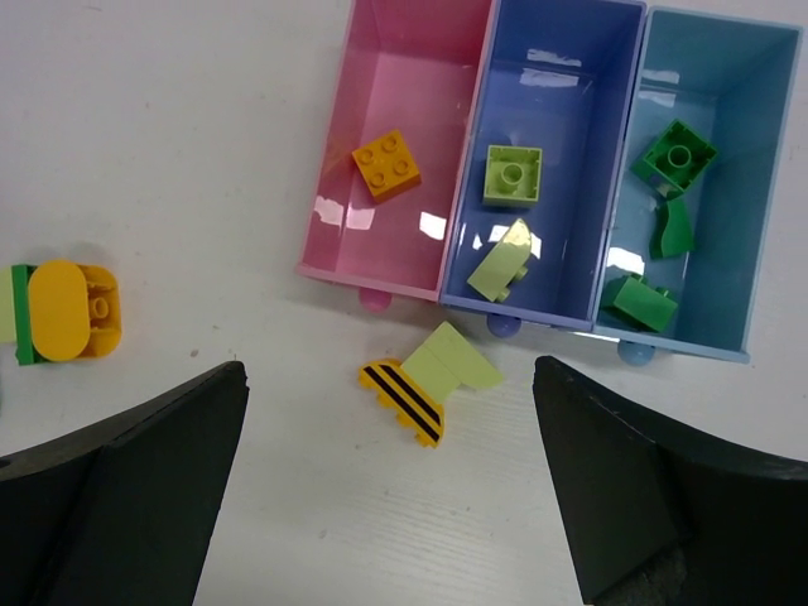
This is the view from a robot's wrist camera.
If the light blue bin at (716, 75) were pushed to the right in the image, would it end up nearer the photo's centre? no
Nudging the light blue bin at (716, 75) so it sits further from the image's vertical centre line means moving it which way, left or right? right
